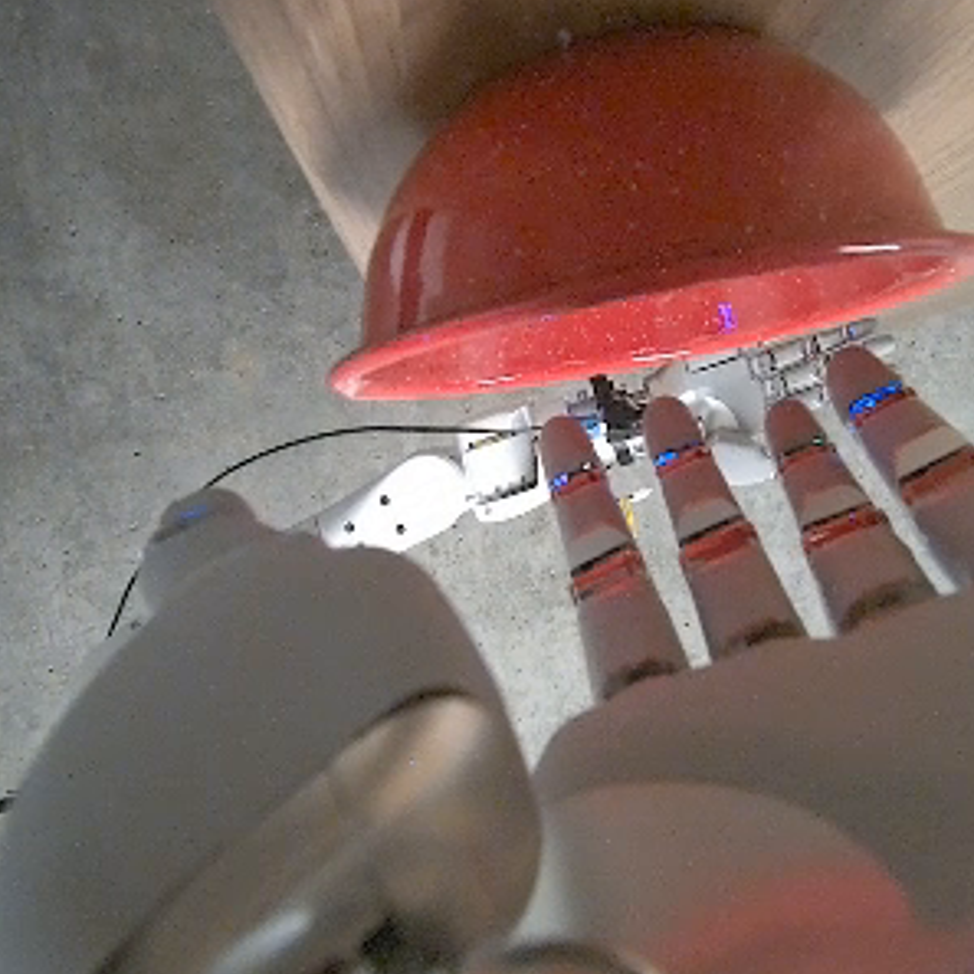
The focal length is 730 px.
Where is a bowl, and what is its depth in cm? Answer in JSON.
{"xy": [637, 191], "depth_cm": 12.2}
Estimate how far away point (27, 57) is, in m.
0.930
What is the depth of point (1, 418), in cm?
94.4
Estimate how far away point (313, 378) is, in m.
1.007
